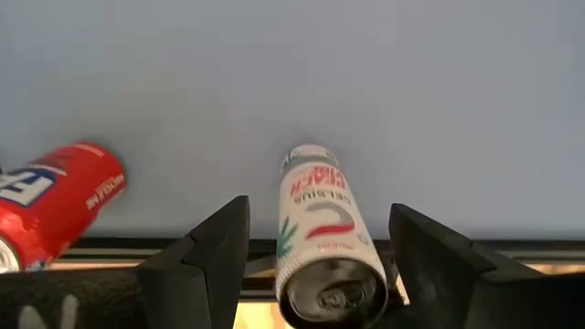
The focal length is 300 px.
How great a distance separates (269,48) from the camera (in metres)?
0.23

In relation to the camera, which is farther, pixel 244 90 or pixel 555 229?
pixel 555 229

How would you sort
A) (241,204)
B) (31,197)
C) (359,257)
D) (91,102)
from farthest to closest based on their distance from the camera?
(91,102) > (31,197) > (359,257) > (241,204)

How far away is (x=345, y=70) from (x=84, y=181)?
0.700 ft

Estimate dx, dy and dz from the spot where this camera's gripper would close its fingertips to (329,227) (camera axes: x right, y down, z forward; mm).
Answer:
(7, 13, 44)

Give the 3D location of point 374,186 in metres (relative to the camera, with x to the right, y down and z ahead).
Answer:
(0.074, 0.020, 0.278)

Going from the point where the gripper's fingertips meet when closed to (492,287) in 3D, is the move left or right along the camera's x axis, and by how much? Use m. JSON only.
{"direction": "right", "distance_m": 0.028}

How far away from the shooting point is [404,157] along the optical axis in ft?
0.88

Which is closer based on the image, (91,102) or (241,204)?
(241,204)

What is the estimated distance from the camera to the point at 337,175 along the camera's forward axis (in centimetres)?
21.4

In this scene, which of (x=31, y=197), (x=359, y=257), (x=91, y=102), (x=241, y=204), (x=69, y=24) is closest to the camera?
(x=241, y=204)

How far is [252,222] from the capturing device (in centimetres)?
28.5

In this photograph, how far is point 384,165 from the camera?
10.66 inches

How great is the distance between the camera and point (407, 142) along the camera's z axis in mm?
264

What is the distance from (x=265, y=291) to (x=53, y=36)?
0.28 metres

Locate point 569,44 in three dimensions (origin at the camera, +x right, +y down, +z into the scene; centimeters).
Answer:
(22.1, -9.9, 23.8)

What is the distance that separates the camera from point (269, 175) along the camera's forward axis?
26.9 centimetres

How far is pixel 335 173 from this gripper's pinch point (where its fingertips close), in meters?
0.11

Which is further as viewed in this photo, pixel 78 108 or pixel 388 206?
pixel 388 206

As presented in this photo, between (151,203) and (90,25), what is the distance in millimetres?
152

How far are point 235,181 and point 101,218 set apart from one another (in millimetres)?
132

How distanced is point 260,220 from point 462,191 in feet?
0.65

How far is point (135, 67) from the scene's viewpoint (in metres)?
0.23

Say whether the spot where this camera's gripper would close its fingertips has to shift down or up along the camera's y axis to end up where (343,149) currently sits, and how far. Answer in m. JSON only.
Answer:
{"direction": "up", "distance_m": 0.033}

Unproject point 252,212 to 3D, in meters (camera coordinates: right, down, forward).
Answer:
(-0.041, 0.044, 0.282)

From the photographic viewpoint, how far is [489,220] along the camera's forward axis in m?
0.30

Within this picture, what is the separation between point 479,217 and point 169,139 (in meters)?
0.31
